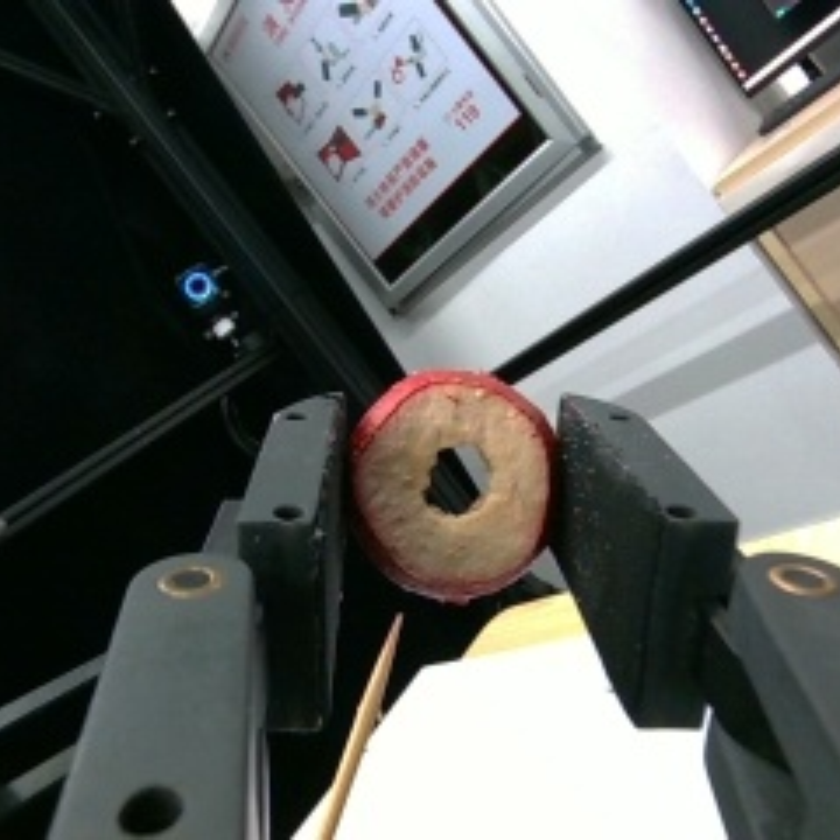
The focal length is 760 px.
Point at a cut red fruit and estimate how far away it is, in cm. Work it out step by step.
Location: (449, 554)
Opposite edges: (453, 372), (453, 600)
Span in pixels = 600 - 372 = 228 px
True span ≈ 3.2 cm
Distance = focal length · true span / span in pixels = 760 · 3.2 / 228 = 10.7 cm
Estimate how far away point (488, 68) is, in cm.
150.3
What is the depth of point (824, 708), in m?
0.053
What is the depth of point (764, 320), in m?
1.442
